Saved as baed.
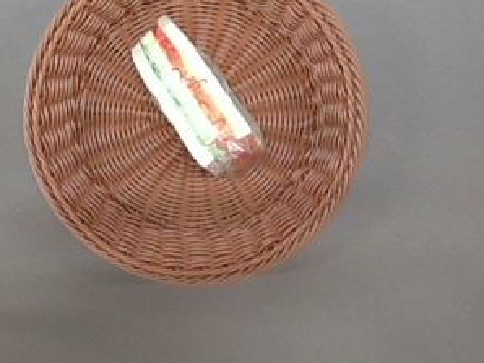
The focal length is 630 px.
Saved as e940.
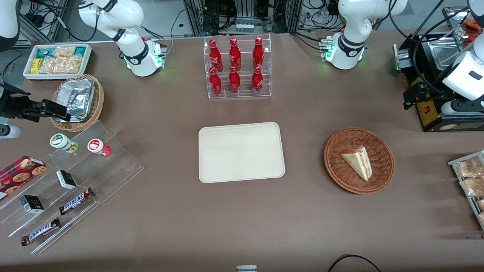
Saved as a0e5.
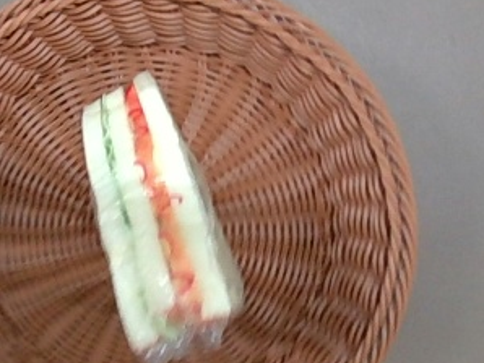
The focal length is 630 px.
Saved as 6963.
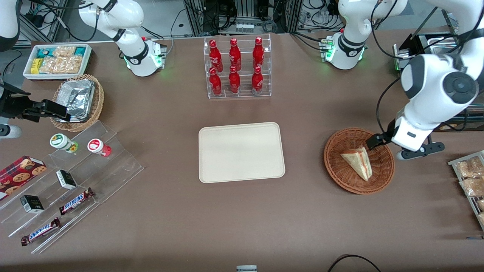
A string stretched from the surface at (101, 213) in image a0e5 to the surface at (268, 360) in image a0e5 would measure 158 millimeters.
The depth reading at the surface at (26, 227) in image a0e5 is 375 millimeters.
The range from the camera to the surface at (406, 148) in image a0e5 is 401 millimeters.
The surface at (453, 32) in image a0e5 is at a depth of 393 millimeters.
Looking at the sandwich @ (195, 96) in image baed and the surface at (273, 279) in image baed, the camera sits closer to the sandwich @ (195, 96) in image baed.
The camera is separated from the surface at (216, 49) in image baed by 559 millimeters.
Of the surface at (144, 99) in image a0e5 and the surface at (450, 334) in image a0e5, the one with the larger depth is the surface at (450, 334) in image a0e5.
